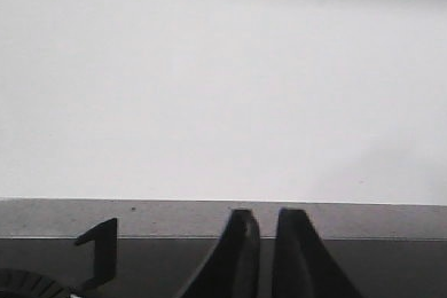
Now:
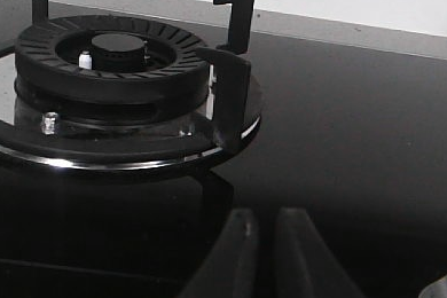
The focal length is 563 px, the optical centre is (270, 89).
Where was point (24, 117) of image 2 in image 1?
out of view
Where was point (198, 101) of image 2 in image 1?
out of view
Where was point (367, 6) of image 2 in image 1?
[237, 183]
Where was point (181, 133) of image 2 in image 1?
out of view
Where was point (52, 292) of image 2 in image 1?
out of view
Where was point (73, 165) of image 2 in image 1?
out of view
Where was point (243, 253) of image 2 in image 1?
on the gripper
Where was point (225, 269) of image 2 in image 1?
on the gripper
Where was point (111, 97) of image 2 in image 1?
out of view
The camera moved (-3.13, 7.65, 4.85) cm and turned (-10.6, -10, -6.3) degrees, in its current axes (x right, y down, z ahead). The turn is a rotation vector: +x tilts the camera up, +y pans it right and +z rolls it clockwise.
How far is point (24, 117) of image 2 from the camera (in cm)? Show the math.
Same point in image 1: out of view, so can't triangulate
Estimated depth ≈ 28.4 cm
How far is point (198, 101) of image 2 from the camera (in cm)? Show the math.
Same point in image 1: out of view, so can't triangulate
Estimated depth ≈ 32.0 cm
